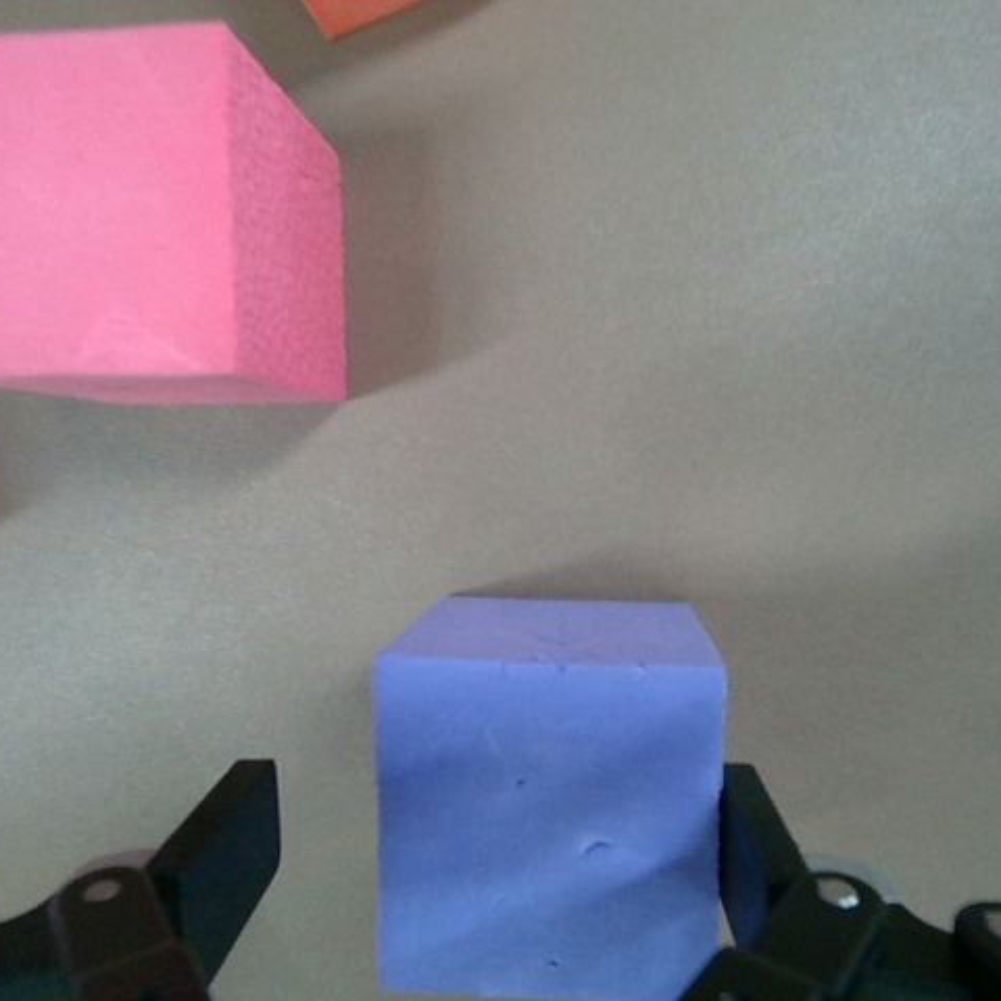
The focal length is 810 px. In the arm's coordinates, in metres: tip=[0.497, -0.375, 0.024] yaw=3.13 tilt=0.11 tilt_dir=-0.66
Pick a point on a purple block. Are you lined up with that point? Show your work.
Purple block: pixel (549, 801)
Spot straight below the gripper: (493, 815)
Offset right in the image ≈ 0.014 m
Offset up in the image ≈ 0.013 m
Image right, in the arm's axes = (cos(yaw), sin(yaw)) = (cos(3.13), sin(3.13)) = (-1.000, 0.012)
Image up, in the arm's axes = (-sin(yaw), cos(yaw)) = (-0.012, -1.000)
Move = offset right * image right + offset up * image up = 0.014 * (-1.000, 0.012) + 0.013 * (-0.012, -1.000) = (-0.014, -0.013) m
Target = tip + move = (0.497, -0.375) + (-0.014, -0.013) = (0.483, -0.388) m
Distance to move = sqrt((-0.014)^2 + (-0.013)^2) = 0.019 m
Lined up (within 0.02 m)? 0.019 < 0.02, so yes
